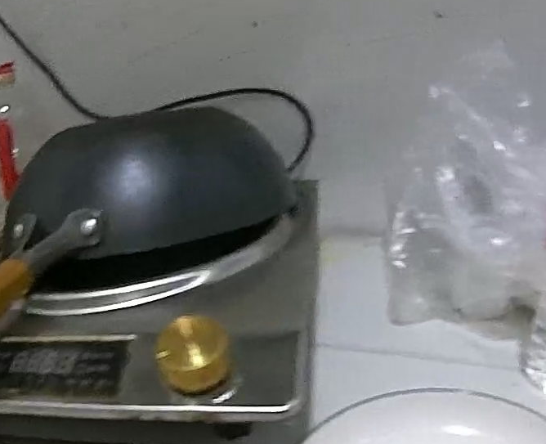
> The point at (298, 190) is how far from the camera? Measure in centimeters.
Its depth is about 61.6 centimeters.
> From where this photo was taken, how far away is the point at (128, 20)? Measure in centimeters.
Somewhere near 63.7 centimeters.
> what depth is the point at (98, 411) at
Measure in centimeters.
I'd estimate 25.7 centimeters.
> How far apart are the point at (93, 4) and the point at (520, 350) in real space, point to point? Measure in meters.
0.681 meters or so.
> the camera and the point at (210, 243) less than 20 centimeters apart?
no
